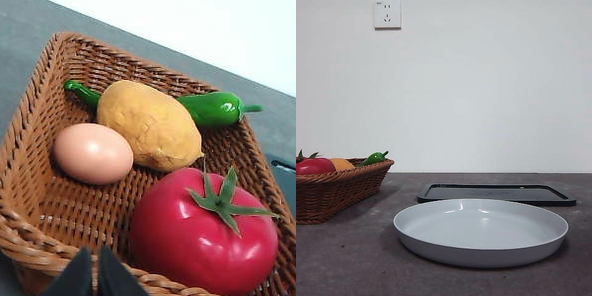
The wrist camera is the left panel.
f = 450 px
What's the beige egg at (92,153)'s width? 5.8 centimetres
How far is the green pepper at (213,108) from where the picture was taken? 40.2 centimetres
